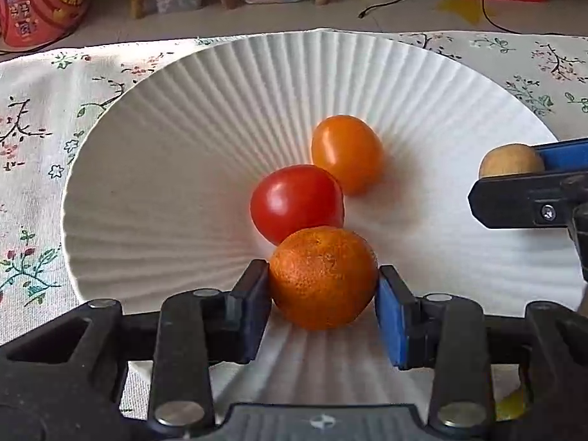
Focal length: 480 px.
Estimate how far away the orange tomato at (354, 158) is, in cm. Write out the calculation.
Physical span ≈ 3.7 cm
Opposite edges: (318, 123), (378, 181)
Apparent span = √((378 − 318)² + (181 − 123)²) = 83 px
Depth = focal length × physical span ÷ apparent span = 480 × 3.7 ÷ 83 = 21.4 cm
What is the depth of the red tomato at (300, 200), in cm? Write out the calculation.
Physical span ≈ 3.6 cm
Opposite edges: (250, 215), (341, 189)
Apparent span = √((341 − 250)² + (215 − 189)²) = 95 px
Depth = focal length × physical span ÷ apparent span = 480 × 3.6 ÷ 95 = 18.2 cm
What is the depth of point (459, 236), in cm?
19.3
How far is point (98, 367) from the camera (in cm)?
7.1
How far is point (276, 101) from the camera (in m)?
0.241
